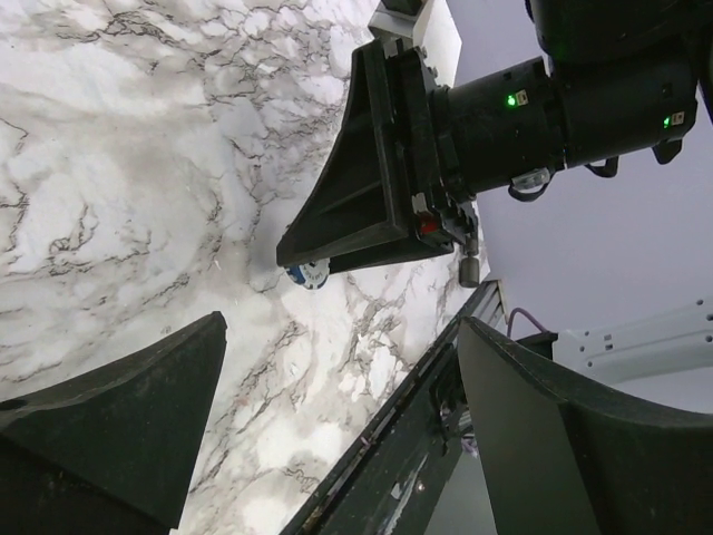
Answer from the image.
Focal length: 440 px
> Tell me how much more distant the point at column 100, row 58 is than the point at column 117, row 381.
About 12.1 cm
> Tell me how much more distant the point at column 668, row 225 is than the point at column 608, row 99.
About 50.8 cm
> Tell me how much more distant the point at column 334, row 369 is than the point at column 203, row 125.
About 8.7 cm
